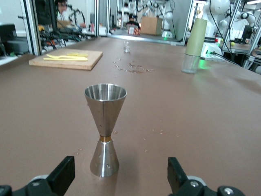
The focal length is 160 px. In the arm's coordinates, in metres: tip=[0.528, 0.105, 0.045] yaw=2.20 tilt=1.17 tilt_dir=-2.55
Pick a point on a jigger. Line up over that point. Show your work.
Jigger: at (105, 127)
Spot straight below the gripper: (119, 193)
Gap right in the picture ≈ -0.021 m
Gap up in the picture ≈ 0.034 m
Picture right, in the arm's axes = (cos(yaw), sin(yaw)) = (cos(2.20), sin(2.20)) = (-0.589, 0.808)
Picture up, in the arm's axes = (-sin(yaw), cos(yaw)) = (-0.808, -0.589)
Move = gap right · picture right + gap up · picture up = -0.021 · (-0.589, 0.808) + 0.034 · (-0.808, -0.589) = (-0.015, -0.037) m
Goal = tip + move = (0.528, 0.105) + (-0.015, -0.037) = (0.513, 0.068) m
Length of the move = √((-0.015)² + (-0.037)²) = 0.040 m
Lined up before moving (within 0.02 m)? 0.040 ≥ 0.02, so no
